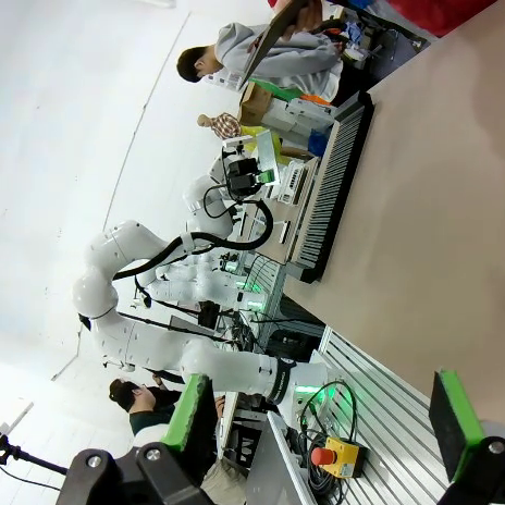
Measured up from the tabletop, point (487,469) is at twenty-one centimetres.
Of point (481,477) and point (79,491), point (79,491) is higher.
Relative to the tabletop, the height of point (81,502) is thirty centimetres.
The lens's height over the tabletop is twenty-nine centimetres.
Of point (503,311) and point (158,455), point (158,455) is higher.
